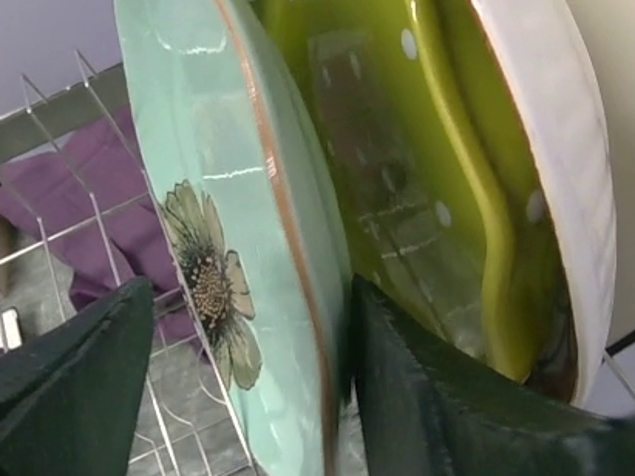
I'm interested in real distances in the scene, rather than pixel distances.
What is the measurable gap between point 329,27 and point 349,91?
0.88 inches

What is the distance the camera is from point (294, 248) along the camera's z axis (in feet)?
0.356

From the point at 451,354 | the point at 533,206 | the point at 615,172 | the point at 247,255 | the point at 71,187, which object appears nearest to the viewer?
the point at 451,354

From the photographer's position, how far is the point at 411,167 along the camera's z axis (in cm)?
17.6

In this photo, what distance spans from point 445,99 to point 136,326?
0.076 m

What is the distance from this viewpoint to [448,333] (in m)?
0.189

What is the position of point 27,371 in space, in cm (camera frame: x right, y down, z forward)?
(-4.1, 1.9, 8.4)

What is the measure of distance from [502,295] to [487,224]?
17 millimetres

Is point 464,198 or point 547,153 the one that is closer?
point 547,153

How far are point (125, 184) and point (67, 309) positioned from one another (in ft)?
0.492

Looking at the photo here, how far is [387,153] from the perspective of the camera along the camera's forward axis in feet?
0.627

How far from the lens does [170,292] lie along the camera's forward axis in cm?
57.1

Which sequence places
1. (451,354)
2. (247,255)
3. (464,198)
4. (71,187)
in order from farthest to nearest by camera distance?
(71,187)
(247,255)
(464,198)
(451,354)

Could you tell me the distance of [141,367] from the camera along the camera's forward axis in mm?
128

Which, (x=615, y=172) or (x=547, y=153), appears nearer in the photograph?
(x=547, y=153)

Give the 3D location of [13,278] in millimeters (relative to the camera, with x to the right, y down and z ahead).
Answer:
(-348, 47, 669)

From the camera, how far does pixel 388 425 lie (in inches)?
3.58

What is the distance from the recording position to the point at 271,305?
210 mm

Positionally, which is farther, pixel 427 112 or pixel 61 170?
pixel 61 170

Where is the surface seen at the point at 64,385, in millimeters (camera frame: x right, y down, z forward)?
(-36, 21, 83)

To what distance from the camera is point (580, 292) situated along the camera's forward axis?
0.111 meters

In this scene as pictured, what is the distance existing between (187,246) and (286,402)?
0.092 metres

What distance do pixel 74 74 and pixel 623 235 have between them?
620 millimetres
